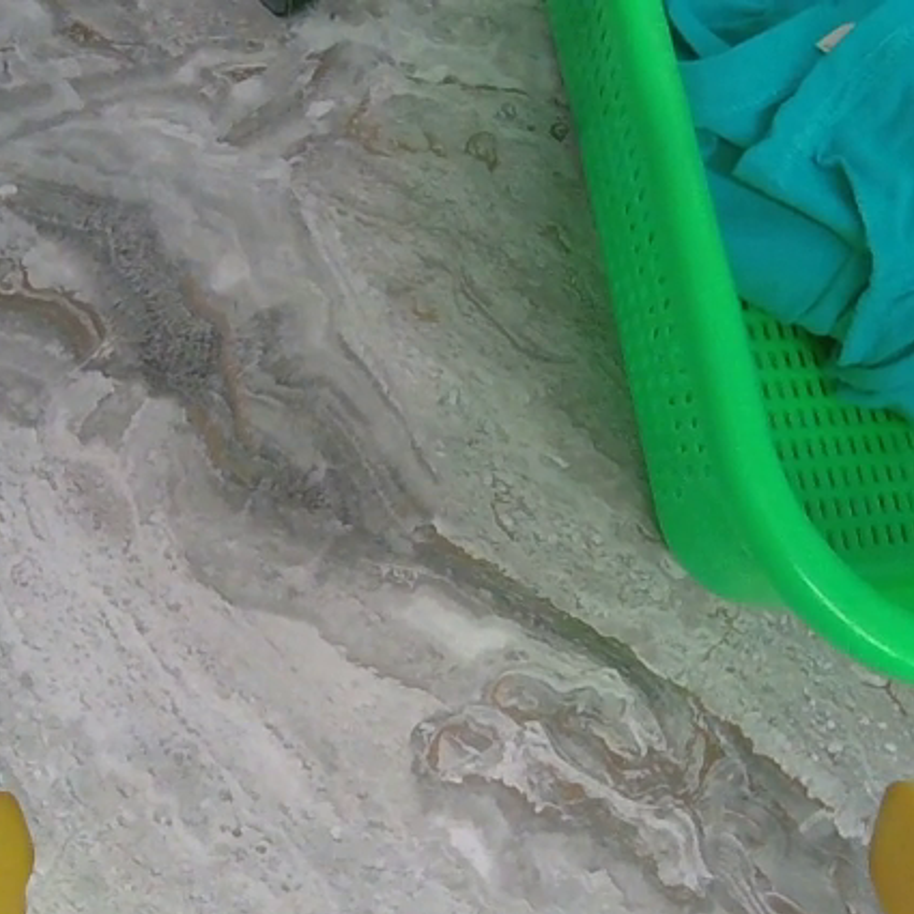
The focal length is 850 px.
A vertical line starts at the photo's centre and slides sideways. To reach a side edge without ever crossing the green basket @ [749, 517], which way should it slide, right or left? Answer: Left.
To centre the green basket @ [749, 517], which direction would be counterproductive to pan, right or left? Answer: Left.
